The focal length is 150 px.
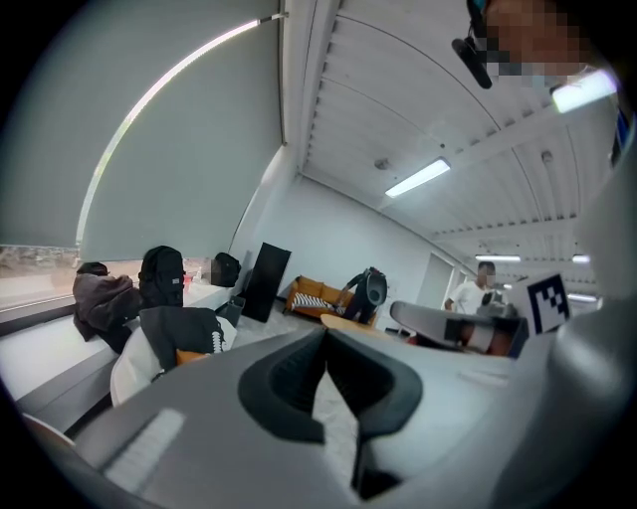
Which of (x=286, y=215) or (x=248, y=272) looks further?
(x=286, y=215)

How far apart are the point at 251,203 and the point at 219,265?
974 mm

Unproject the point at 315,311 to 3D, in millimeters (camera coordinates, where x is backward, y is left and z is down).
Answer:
(-2518, 121, 1008)

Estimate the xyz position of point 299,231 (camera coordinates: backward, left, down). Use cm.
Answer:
(-311.2, 48.1, -48.8)

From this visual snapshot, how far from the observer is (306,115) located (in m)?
1.543

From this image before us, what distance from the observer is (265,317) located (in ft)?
6.298

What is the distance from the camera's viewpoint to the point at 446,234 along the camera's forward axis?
3.207 meters

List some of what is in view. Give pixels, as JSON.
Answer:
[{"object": "seat", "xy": [135, 364]}]

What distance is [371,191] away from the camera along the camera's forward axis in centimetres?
314.6

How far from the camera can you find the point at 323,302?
267.8cm

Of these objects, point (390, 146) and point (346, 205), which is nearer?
point (390, 146)

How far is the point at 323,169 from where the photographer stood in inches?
119.56

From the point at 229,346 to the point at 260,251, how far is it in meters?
1.310

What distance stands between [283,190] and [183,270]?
2215 millimetres

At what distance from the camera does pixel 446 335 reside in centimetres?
9.5

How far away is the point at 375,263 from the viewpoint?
3439 mm

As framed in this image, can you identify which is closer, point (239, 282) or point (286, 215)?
point (239, 282)

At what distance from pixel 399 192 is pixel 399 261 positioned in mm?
1983
